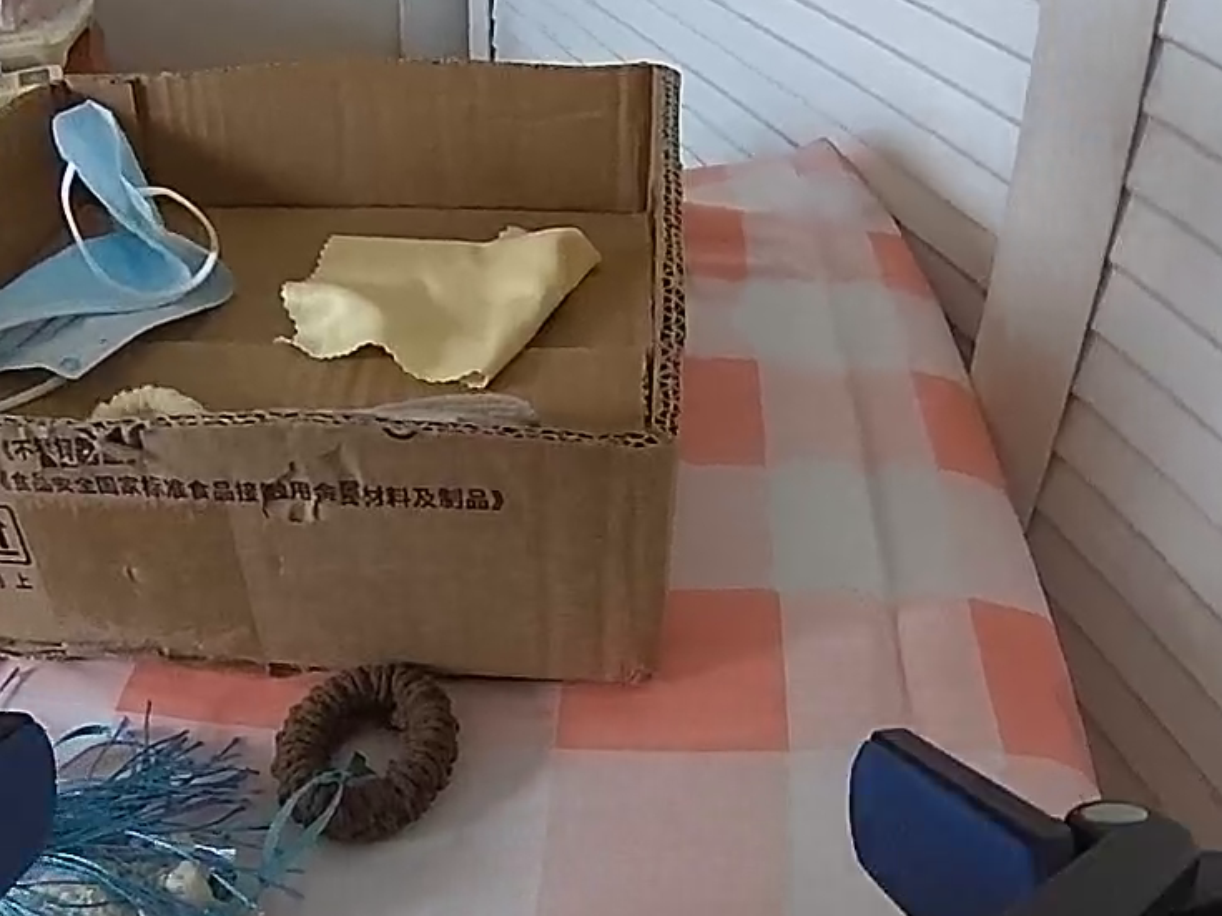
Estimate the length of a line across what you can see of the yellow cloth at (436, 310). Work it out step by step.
True size ≈ 8.9 cm
Endpoints: (289, 316), (556, 306)
Size in the image = sqrt((556 - 289)^2 + (316 - 306)^2) = 267 px
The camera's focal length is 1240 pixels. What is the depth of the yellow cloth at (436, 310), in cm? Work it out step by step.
Depth = focal length * true size / size in the image = 1240 * 8.9 / 267 = 41.3 cm
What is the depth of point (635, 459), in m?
0.256
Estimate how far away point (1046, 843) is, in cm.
9.1
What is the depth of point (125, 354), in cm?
40.1
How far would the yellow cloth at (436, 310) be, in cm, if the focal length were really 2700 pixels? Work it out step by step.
Depth = focal length * true size / size in the image = 2700 * 8.9 / 267 = 90.0 cm
